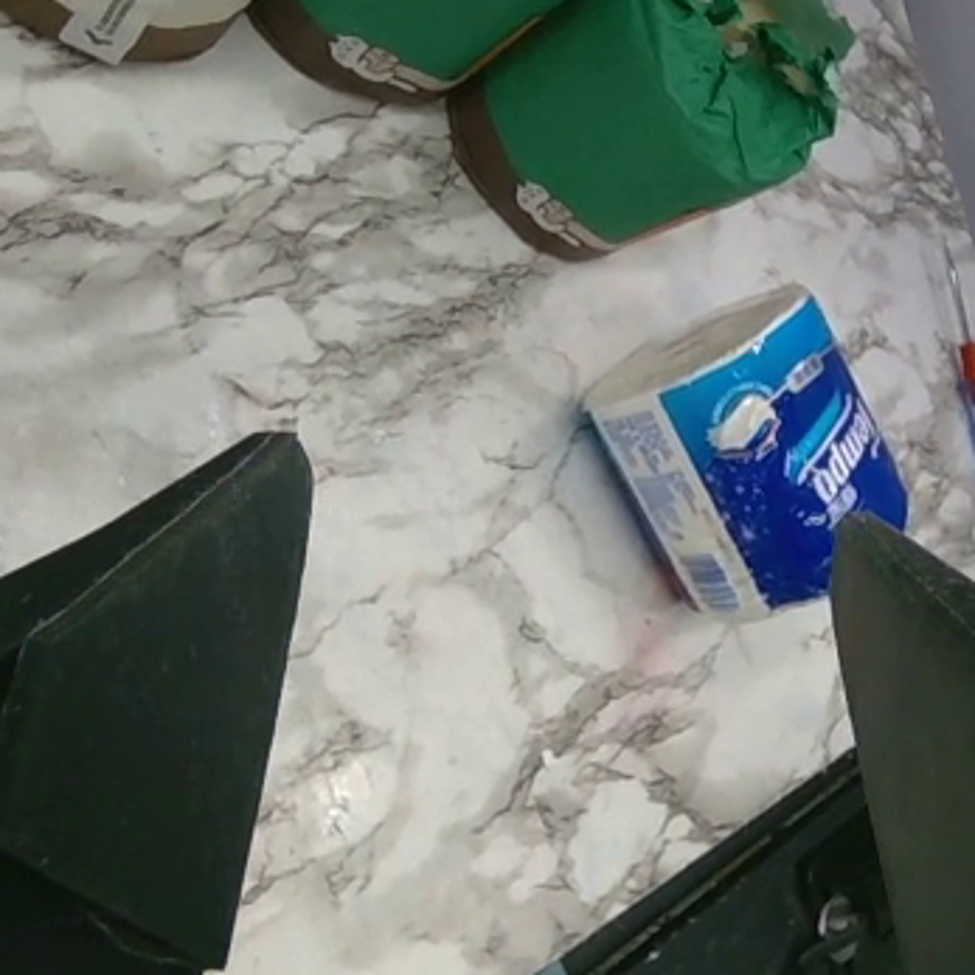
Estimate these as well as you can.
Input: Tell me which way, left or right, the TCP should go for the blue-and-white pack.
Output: right
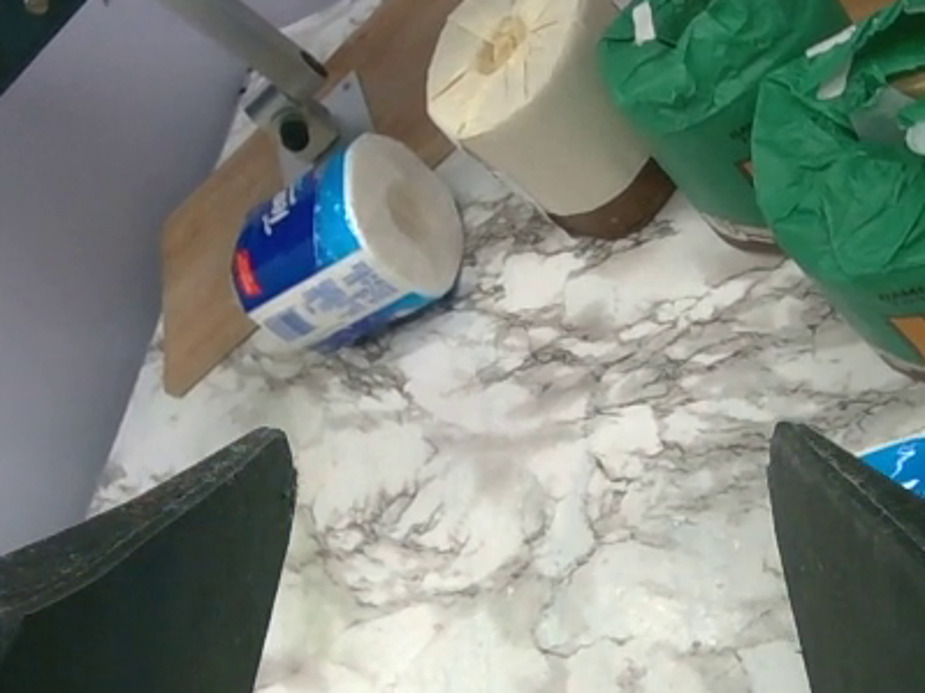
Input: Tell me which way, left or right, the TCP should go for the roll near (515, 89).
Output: left
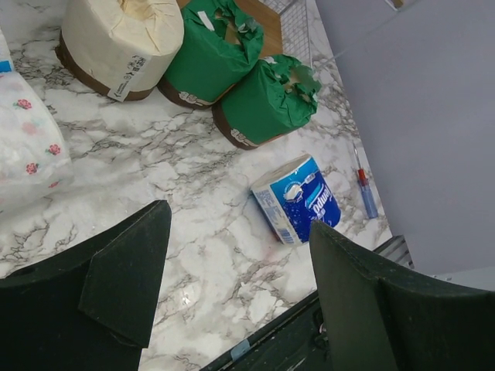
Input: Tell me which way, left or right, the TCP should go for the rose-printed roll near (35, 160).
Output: left
